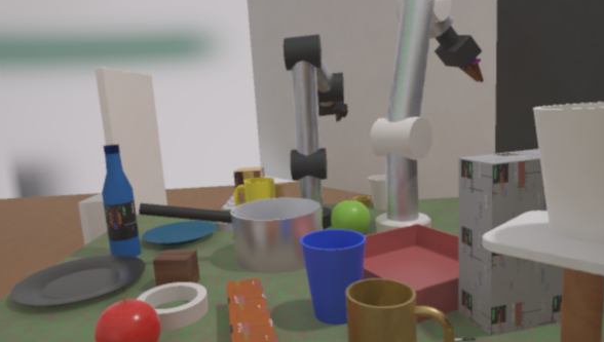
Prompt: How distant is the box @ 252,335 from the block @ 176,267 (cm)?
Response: 25.3 cm.

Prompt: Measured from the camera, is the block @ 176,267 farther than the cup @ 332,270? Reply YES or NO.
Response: YES.

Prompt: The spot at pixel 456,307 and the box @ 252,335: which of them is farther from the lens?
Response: The spot at pixel 456,307.

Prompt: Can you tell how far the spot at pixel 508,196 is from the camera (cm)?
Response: 49.4 cm.

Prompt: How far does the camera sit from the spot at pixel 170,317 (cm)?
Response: 55.4 cm.

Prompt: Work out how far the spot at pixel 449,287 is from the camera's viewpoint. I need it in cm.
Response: 56.8 cm.

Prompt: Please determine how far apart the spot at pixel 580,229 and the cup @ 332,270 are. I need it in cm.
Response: 29.5 cm.

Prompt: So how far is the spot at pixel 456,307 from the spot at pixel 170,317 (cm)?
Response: 38.0 cm.

